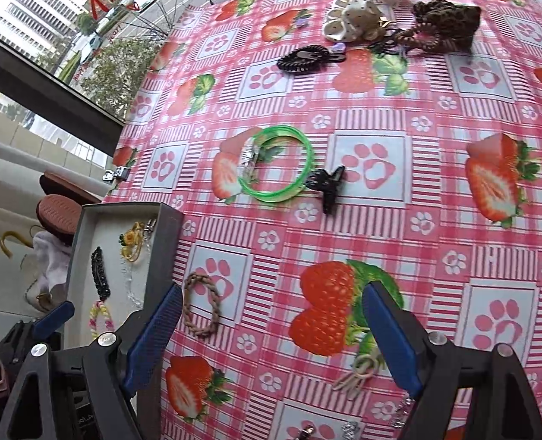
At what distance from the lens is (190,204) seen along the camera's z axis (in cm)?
29.1

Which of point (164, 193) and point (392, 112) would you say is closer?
point (392, 112)

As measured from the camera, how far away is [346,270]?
0.201 meters

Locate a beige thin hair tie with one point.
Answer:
(353, 377)

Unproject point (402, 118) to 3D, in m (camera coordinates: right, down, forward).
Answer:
(0.122, -0.094, 0.213)

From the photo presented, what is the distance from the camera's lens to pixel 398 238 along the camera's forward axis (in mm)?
190

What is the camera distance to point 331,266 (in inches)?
8.15

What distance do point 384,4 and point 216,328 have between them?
17.96 inches

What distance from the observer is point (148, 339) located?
7.7cm

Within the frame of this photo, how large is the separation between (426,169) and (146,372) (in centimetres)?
23.0

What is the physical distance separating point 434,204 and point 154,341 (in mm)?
208

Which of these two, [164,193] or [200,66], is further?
[200,66]

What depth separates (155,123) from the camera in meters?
0.381

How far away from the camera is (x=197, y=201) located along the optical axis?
28.7cm

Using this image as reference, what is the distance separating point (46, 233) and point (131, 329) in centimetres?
70.4

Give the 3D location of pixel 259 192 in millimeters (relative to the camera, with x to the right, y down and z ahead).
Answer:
(-10, -24, 233)

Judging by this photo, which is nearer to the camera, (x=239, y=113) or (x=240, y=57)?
(x=239, y=113)

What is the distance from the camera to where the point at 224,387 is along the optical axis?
213 millimetres
